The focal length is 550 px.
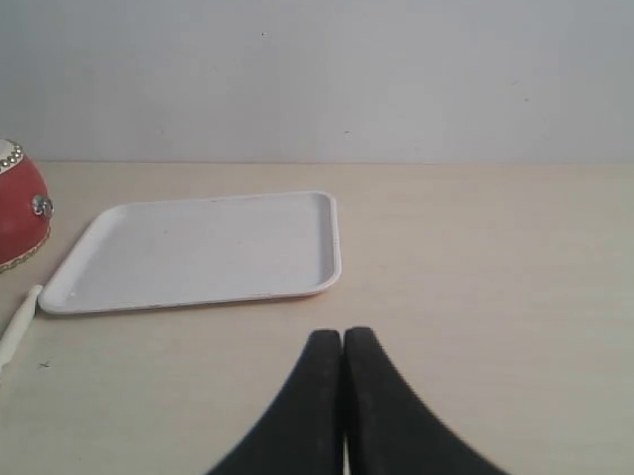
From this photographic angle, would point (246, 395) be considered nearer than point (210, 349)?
Yes

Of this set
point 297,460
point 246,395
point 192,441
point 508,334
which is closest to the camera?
point 297,460

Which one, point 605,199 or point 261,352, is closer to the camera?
point 261,352

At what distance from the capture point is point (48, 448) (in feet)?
1.205

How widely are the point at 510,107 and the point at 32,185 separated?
524 millimetres

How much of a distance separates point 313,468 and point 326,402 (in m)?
0.018

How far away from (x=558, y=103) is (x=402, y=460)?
0.643m

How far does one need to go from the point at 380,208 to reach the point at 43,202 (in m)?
0.347

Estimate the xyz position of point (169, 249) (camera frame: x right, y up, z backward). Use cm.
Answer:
(-14.8, -1.2, -56.1)

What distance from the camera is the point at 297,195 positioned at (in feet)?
2.104

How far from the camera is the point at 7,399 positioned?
0.408 m

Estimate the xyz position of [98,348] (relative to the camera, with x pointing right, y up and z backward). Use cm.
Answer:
(-17.1, -8.7, -44.5)

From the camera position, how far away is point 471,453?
0.239 ft

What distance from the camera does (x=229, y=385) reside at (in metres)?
0.399

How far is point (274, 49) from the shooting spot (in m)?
0.657

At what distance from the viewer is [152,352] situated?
0.436 meters

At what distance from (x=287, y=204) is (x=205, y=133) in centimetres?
19.4

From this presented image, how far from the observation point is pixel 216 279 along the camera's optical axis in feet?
1.670

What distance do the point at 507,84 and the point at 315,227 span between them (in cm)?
27.9

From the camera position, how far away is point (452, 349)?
1.347ft

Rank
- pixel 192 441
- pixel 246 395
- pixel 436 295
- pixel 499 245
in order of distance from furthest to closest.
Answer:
pixel 499 245, pixel 436 295, pixel 246 395, pixel 192 441

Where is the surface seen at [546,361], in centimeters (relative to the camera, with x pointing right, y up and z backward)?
(16.2, -8.7, -39.3)

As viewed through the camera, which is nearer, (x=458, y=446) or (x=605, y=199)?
(x=458, y=446)
